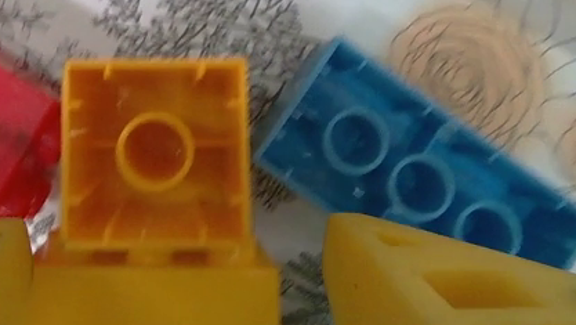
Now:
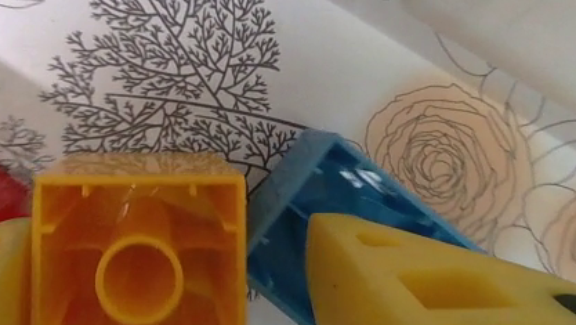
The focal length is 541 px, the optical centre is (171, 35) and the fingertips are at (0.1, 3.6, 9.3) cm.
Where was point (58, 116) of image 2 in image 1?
[109, 38]
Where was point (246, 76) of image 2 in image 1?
[279, 1]
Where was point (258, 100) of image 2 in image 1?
[291, 22]
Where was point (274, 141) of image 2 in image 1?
[303, 58]
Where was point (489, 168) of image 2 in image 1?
[506, 81]
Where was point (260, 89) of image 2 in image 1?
[292, 12]
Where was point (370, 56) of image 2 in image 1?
out of view
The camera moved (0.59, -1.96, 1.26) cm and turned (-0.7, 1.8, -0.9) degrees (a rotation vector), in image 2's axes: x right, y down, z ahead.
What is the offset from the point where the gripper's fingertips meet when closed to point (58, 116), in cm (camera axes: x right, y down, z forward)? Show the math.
Match in image 1: (109, 38)
Lens distortion: small
Corrected for the turn = (109, 38) rotated by (0.7, -1.8, 0.9) degrees = (92, 30)
Shift in y = 30 − 116 = -86 px
Pixels from centre = 30 − 35 = -5 px
Depth = (focal length × move down − pixels from centre × move ahead) ÷ shift = (541 × (-1.96) − (-5) × 1.26) ÷ (-86) = (-1060.36 − (-6.3)) ÷ (-86) = -1054.06 ÷ (-86) = 12.3 cm
Right of the camera = (x − centre x) × depth ÷ focal length = (58 − 171) × 12.3 ÷ 541 = -2.6 cm
Down from the camera = (y − centre y) × depth ÷ focal length = (116 − 35) × 12.3 ÷ 541 = 1.8 cm
Offset = (right, down, depth) − fingertips = (-2.6, 1.8, 12.3) − (0.1, 3.6, 9.3) = (-2.7, -1.8, 3.0) cm
Between the fingers? no
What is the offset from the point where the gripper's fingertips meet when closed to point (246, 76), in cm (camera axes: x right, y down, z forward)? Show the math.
Match in image 1: (279, 1)
Lens distortion: small
Corrected for the turn = (279, 1) rotated by (0.7, -1.8, 0.9) degrees = (262, -4)
Shift in y = -4 − 76 = -80 px
Pixels from centre = -4 − 35 = -39 px
Depth = (focal length × move down − pixels from centre × move ahead) ÷ shift = (541 × (-1.96) − (-39) × 1.26) ÷ (-80) = (-1060.36 − (-49.14)) ÷ (-80) = -1011.22 ÷ (-80) = 12.6 cm
Right of the camera = (x − centre x) × depth ÷ focal length = (246 − 171) × 12.6 ÷ 541 = 1.7 cm
Down from the camera = (y − centre y) × depth ÷ focal length = (76 − 35) × 12.6 ÷ 541 = 1.0 cm
Offset = (right, down, depth) − fingertips = (1.7, 1.0, 12.6) − (0.1, 3.6, 9.3) = (1.6, -2.6, 3.3) cm
Between the fingers? no
